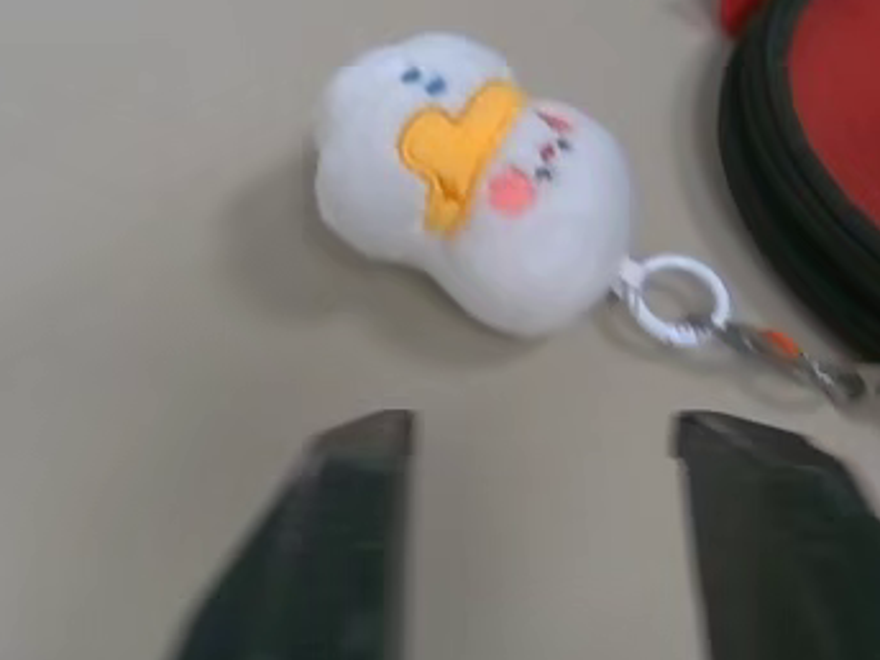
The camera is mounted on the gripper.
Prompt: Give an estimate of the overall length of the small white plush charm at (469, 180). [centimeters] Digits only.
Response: 6.9

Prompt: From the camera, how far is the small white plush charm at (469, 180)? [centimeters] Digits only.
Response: 19.2

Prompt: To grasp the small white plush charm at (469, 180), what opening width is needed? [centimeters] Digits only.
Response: 4.0

